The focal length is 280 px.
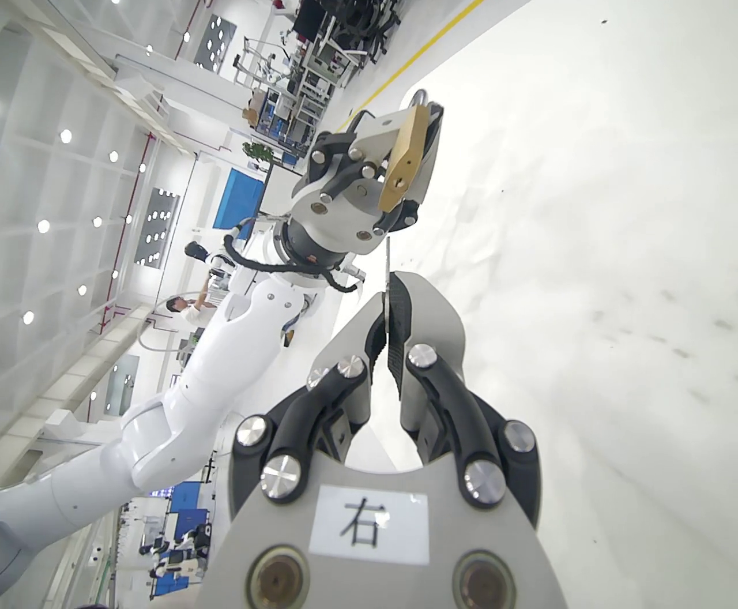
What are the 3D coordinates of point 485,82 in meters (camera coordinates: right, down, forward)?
(0.174, -0.313, 0.405)

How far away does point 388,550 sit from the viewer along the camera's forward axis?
0.049 m

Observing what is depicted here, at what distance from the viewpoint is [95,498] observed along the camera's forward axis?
11.72 inches

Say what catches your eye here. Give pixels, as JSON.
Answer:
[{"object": "thin silver key", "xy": [388, 266]}, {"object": "padlock", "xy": [403, 160]}]

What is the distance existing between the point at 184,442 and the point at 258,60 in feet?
25.763

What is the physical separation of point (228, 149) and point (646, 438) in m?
7.542

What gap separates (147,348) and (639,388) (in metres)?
7.443

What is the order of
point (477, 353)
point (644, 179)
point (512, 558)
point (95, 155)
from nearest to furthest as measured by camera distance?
point (512, 558) < point (644, 179) < point (477, 353) < point (95, 155)

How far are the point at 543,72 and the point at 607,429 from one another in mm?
382

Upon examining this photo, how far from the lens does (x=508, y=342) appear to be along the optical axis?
252 millimetres

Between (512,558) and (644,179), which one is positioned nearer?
(512,558)

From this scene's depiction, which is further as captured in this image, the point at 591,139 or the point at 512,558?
the point at 591,139

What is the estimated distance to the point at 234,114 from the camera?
5944 millimetres

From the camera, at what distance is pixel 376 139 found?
0.576 feet

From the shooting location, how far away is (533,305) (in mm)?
242

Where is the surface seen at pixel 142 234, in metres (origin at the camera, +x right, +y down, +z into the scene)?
(-5.043, -1.186, 5.782)

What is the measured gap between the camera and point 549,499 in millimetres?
182

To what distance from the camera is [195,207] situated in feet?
19.538
